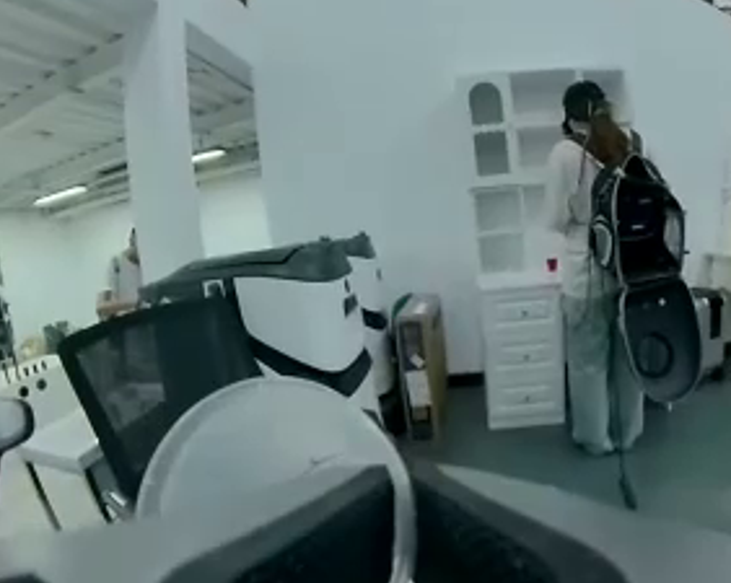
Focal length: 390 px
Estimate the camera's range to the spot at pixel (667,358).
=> 1.165m
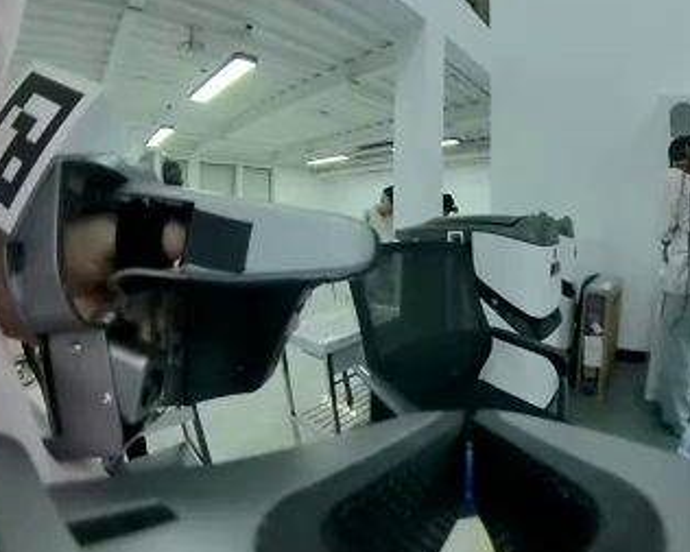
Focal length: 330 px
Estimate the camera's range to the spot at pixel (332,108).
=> 3.979m
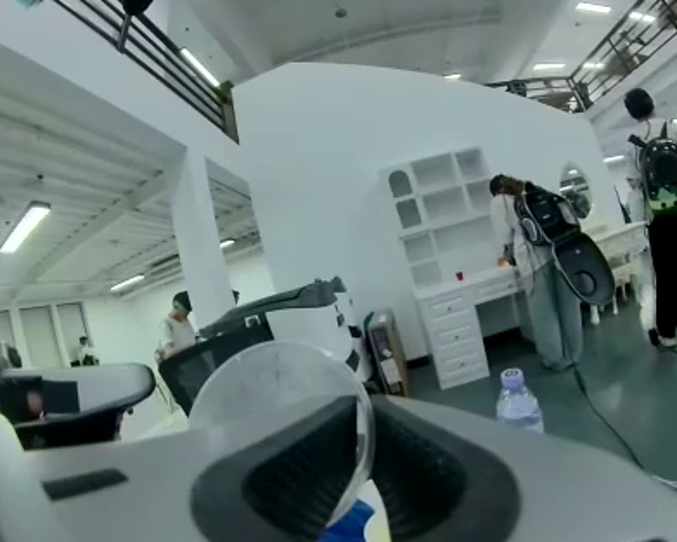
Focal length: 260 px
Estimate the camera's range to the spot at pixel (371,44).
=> 4.458m
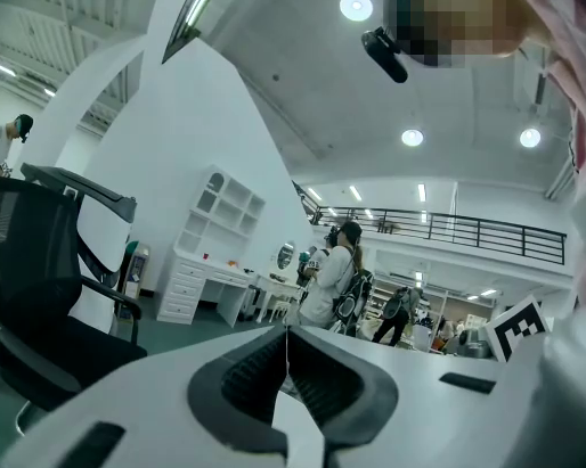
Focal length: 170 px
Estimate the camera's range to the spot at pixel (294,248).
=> 3.475m
